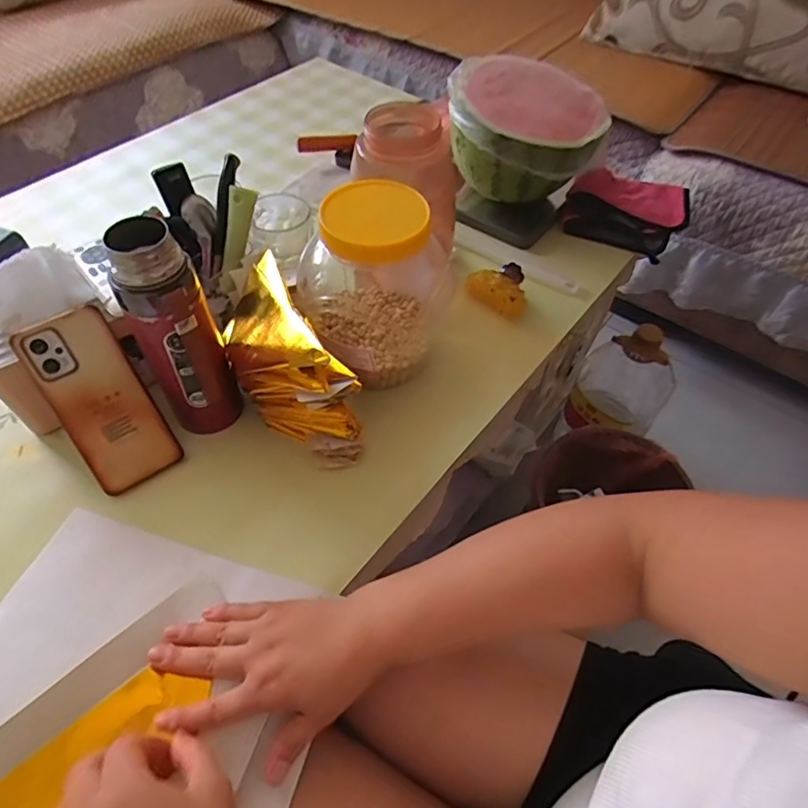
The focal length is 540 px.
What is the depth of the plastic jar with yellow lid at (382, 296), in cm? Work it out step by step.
Edges: (372, 179), (372, 387)
Physical size across the line of sight ≈ 20.8 cm
Apparent size = 387 - 179 = 208 px
Depth = focal length · physical size / apparent size = 540 · 20.8 / 208 = 54.0 cm
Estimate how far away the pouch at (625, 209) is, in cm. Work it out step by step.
Edges: (569, 189), (684, 229)
Physical size across the line of sight ≈ 17.3 cm
Apparent size = √((684 - 569)² + (229 - 189)²) = 122 px
Depth = focal length · physical size / apparent size = 540 · 17.3 / 122 = 76.6 cm
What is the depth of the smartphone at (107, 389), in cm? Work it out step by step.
Edges: (48, 320), (148, 479)
Physical size across the line of sight ≈ 17.2 cm
Apparent size = √((148 - 48)² + (479 - 320)²) = 188 px
Depth = focal length · physical size / apparent size = 540 · 17.2 / 188 = 49.4 cm
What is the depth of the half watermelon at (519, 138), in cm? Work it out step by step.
Edges: (450, 127), (610, 127)
Physical size across the line of sight ≈ 21.1 cm
Apparent size = 610 - 450 = 160 px
Depth = focal length · physical size / apparent size = 540 · 21.1 / 160 = 71.2 cm
